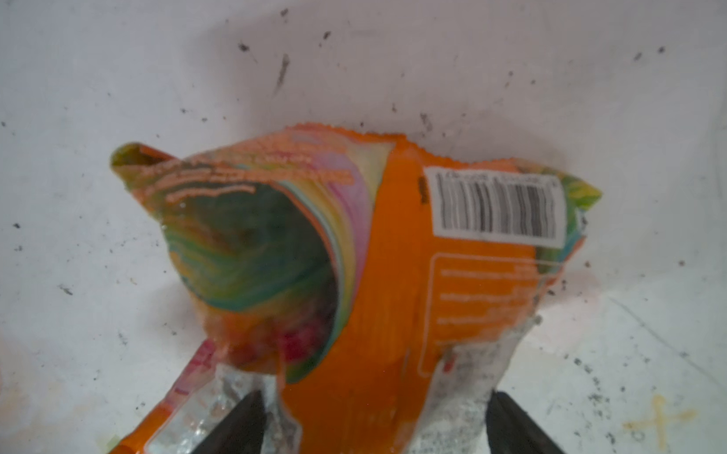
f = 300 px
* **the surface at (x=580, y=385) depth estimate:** 11.2 cm.
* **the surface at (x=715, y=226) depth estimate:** 9.1 cm.
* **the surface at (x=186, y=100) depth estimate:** 10.7 cm.
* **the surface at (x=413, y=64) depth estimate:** 9.3 cm.
